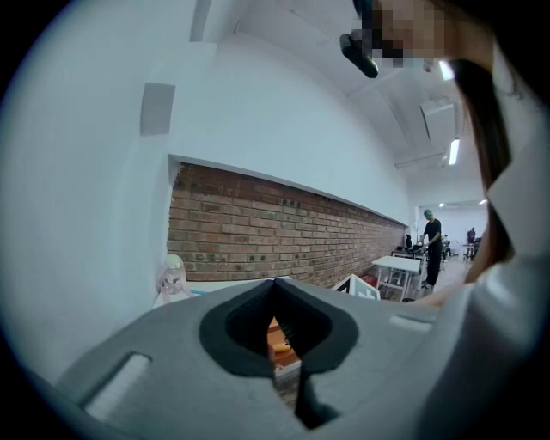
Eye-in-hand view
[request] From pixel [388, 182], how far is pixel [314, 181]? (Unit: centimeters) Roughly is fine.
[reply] around 211 centimeters
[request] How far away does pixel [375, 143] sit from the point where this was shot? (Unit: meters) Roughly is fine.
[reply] around 1.74 meters
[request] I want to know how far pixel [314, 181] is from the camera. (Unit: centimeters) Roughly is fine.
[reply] around 91 centimeters
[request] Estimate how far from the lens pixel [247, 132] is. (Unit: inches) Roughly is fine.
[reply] around 26 inches
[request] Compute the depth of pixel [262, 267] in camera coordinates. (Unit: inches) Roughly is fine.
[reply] around 34 inches
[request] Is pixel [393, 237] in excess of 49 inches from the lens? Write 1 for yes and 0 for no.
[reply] 1
